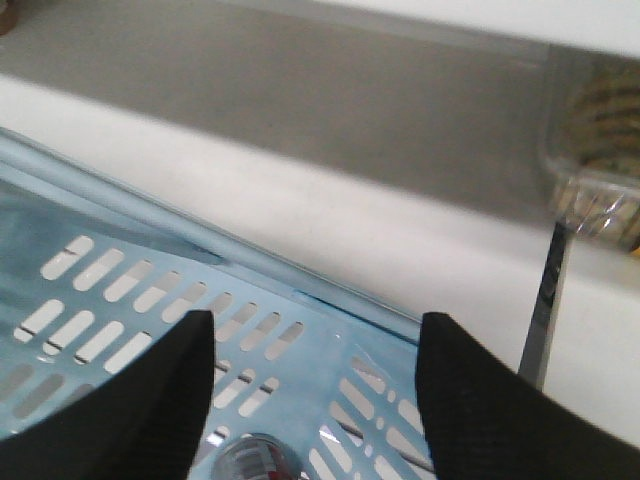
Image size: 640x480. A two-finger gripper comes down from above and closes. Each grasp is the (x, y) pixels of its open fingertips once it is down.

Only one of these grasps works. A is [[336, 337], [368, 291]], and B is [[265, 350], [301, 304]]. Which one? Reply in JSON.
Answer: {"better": "A", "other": "misses"}

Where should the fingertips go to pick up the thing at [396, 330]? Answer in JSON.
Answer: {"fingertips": [[318, 318], [349, 286]]}

